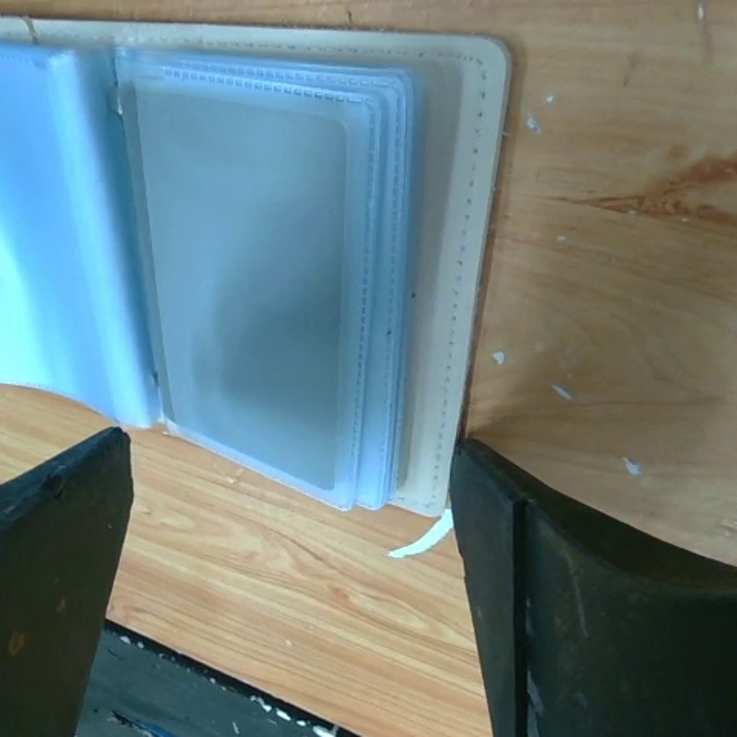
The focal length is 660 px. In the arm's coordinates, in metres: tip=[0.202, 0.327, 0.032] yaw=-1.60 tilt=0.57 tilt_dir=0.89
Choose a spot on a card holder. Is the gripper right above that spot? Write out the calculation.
Card holder: at (180, 185)
Where the gripper would land: (304, 427)
Offset right in the picture ≈ -0.030 m
Offset up in the picture ≈ 0.053 m
Picture right, in the arm's axes = (cos(yaw), sin(yaw)) = (cos(-1.60), sin(-1.60)) = (-0.029, -1.000)
Picture up, in the arm's axes = (-sin(yaw), cos(yaw)) = (1.000, -0.029)
Move = offset right · picture right + offset up · picture up = -0.030 · (-0.029, -1.000) + 0.053 · (1.000, -0.029) = (0.054, 0.028) m
New position = tip + move = (0.202, 0.327) + (0.054, 0.028) = (0.256, 0.355) m
Distance to move = √(0.054² + 0.028²) = 0.061 m
Lined up (within 0.02 m)? 0.061 ≥ 0.02, so no
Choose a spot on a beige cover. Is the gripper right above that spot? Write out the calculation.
Beige cover: at (459, 62)
Where the gripper would land: (304, 427)
Offset right in the picture ≈ 0.027 m
Offset up in the picture ≈ 0.079 m
Picture right, in the arm's axes = (cos(yaw), sin(yaw)) = (cos(-1.60), sin(-1.60)) = (-0.029, -1.000)
Picture up, in the arm's axes = (-sin(yaw), cos(yaw)) = (1.000, -0.029)
Move = offset right · picture right + offset up · picture up = 0.027 · (-0.029, -1.000) + 0.079 · (1.000, -0.029) = (0.078, -0.029) m
New position = tip + move = (0.202, 0.327) + (0.078, -0.029) = (0.280, 0.298) m
Distance to move = √(0.078² + (-0.029)²) = 0.083 m
Lined up (within 0.02 m)? 0.083 ≥ 0.02, so no
